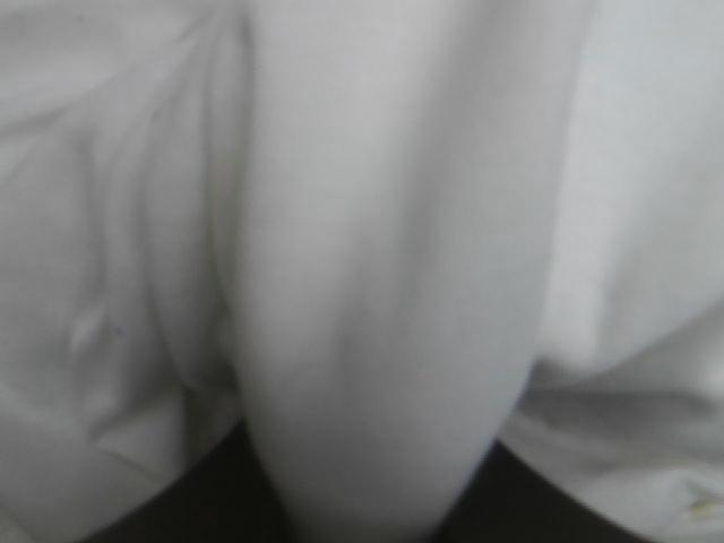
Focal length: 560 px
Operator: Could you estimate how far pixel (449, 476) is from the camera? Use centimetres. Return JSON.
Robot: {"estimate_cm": 7.3}
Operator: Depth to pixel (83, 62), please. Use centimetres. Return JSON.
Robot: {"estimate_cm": 11.2}
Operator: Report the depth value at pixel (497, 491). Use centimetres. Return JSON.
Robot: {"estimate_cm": 6.9}
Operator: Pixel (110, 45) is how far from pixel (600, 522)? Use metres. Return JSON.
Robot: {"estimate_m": 0.112}
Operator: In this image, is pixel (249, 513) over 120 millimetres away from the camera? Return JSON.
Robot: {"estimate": false}
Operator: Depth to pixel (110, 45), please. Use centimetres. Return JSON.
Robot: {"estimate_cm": 11.0}
